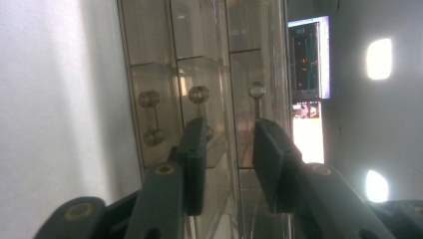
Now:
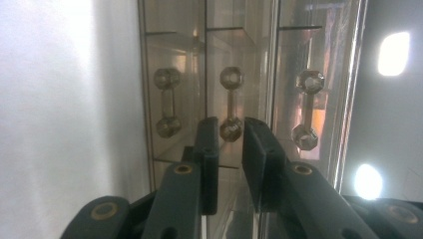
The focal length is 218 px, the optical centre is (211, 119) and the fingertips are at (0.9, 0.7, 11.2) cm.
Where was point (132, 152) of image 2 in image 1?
[125, 161]
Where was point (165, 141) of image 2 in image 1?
[151, 150]
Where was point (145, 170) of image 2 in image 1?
[138, 177]
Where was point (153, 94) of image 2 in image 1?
[139, 112]
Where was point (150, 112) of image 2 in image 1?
[138, 127]
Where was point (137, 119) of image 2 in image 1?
[128, 134]
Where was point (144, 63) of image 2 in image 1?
[130, 88]
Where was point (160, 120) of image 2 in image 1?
[146, 133]
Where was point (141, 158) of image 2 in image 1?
[133, 167]
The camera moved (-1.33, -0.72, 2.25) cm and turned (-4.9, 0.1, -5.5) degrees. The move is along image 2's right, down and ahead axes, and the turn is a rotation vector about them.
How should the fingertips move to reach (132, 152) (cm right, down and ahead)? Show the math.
In image 1: (125, 161)
Lens distortion: small, but the parallax is too slight for a reliable depth
Depth: about 12.2 cm
Right of the camera = (x - centre x) * depth / focal length = (132 - 211) * 12.2 / 218 = -4.4 cm
Down from the camera = (y - centre y) * depth / focal length = (152 - 119) * 12.2 / 218 = 1.8 cm
From the fingertips = (right, down, depth) - fingertips = (-4.4, 1.8, 12.2) - (0.9, 0.7, 11.2) = (-5.3, 1.1, 1.0) cm
Would the fingertips close on that exact spot? no
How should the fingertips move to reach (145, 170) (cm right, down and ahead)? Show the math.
In image 1: (138, 177)
Lens distortion: small
Corrected for the turn = (138, 177) rotated by (4.9, -0.1, 5.5) degrees = (135, 150)
Disparity in y = 150 - 170 = -20 px
Pixels from centre = 150 - 119 = 31 px
Depth = (focal length * move down - pixels from centre * move ahead) / disparity = (218 * (-0.72) - 31 * 2.25) / (-20) = (-156.96 - 69.75) / (-20) = -226.71 / (-20) = 11.3 cm
Right of the camera = (x - centre x) * depth / focal length = (145 - 211) * 11.3 / 218 = -3.4 cm
Down from the camera = (y - centre y) * depth / focal length = (170 - 119) * 11.3 / 218 = 2.6 cm
From the fingertips = (right, down, depth) - fingertips = (-3.4, 2.6, 11.3) - (0.9, 0.7, 11.2) = (-4.3, 1.9, 0.1) cm
Would the fingertips close on that exact spot? no
